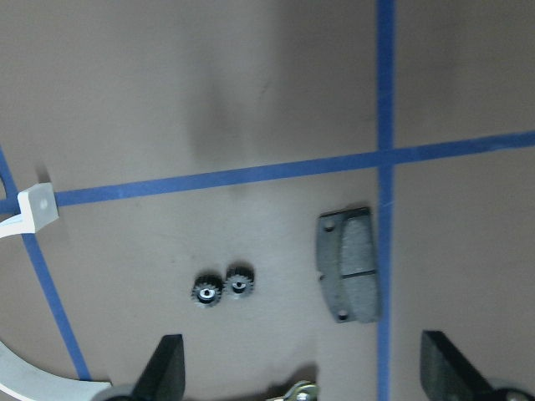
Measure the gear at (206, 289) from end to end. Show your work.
Actual size ≈ 2.4 cm
Edges: (206, 275), (206, 307)
Size in pixels = 307 − 275 = 32 px
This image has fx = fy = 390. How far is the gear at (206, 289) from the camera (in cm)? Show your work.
Depth = focal length × actual size ÷ size in pixels = 390 × 2.4 ÷ 32 = 29.2 cm
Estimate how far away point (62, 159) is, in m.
0.245
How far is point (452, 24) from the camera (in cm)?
21.5
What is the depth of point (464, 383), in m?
0.111
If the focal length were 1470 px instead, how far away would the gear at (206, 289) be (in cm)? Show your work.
Depth = focal length × actual size ÷ size in pixels = 1470 × 2.4 ÷ 32 = 110.2 cm
